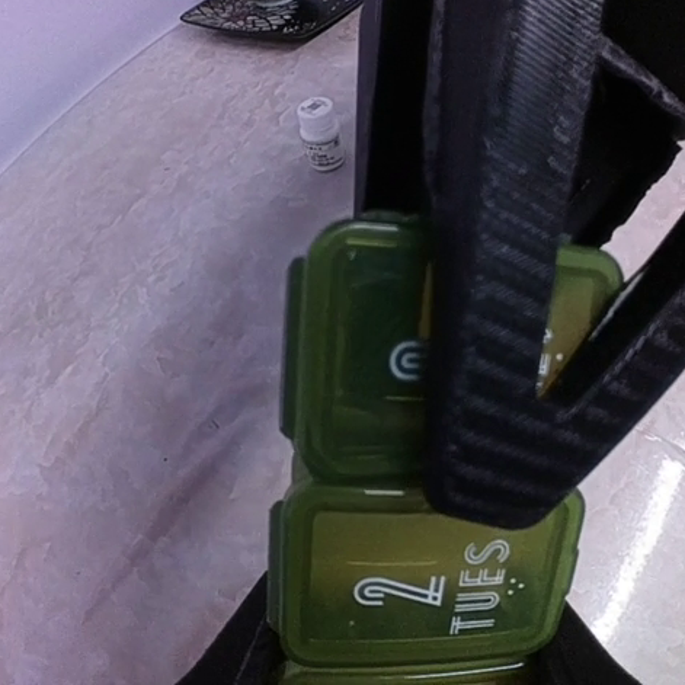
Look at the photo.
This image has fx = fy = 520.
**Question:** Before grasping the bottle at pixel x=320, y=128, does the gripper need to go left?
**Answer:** Yes

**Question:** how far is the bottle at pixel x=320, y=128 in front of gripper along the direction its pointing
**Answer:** 12 in

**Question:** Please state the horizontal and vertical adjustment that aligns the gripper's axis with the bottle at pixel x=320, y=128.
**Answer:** Left 2 in; up 3 in

